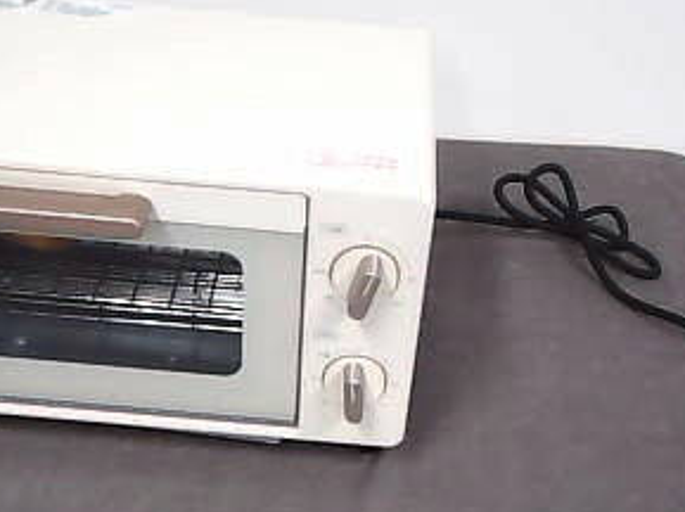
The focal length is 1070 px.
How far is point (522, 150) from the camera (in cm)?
101.8
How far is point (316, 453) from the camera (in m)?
0.678
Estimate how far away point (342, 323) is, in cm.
59.0
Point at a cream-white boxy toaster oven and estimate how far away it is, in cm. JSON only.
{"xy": [50, 207], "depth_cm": 52.9}
